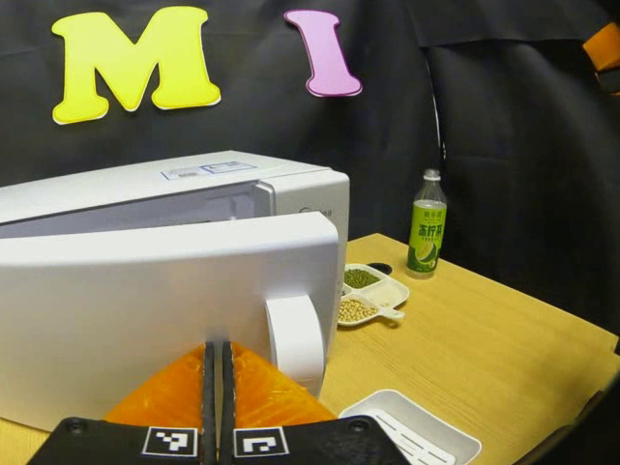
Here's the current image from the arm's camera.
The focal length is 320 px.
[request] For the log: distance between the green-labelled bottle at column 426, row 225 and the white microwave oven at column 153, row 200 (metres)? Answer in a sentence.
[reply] Taking depth into account, the green-labelled bottle at column 426, row 225 and the white microwave oven at column 153, row 200 are 0.420 m apart.
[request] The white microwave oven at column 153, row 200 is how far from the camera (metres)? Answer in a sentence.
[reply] The camera is separated from the white microwave oven at column 153, row 200 by 0.188 m.
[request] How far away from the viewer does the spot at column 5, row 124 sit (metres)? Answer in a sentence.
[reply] Measured from the camera, the spot at column 5, row 124 is 0.317 m away.
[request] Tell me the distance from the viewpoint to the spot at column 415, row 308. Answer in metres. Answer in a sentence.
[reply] From the lens, the spot at column 415, row 308 is about 0.450 m away.
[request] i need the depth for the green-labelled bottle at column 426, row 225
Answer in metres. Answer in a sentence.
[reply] The distance from the camera to the green-labelled bottle at column 426, row 225 comes out to 0.484 m.
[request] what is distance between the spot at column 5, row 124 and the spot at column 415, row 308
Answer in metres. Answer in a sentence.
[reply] Going straight from the spot at column 5, row 124 to the spot at column 415, row 308 covers 0.801 m.
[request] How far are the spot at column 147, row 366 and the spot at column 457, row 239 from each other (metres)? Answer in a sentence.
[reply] The real-world distance between the spot at column 147, row 366 and the spot at column 457, row 239 is approximately 1.016 m.
